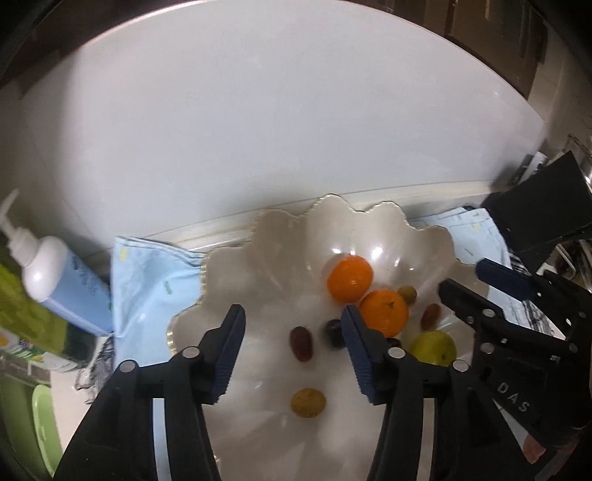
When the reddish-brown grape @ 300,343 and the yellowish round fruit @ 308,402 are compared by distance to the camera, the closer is the yellowish round fruit.
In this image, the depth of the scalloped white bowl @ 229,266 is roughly 18 centimetres.
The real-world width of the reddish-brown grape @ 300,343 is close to 2 centimetres.
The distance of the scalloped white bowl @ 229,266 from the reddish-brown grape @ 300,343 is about 9 centimetres.
